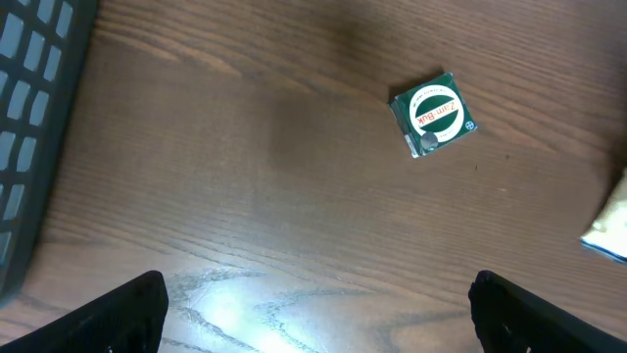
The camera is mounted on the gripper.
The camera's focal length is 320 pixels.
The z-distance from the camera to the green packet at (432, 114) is 12.0 inches.
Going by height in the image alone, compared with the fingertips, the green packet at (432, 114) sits higher.
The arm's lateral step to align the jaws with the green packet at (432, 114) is 4.4 inches right.
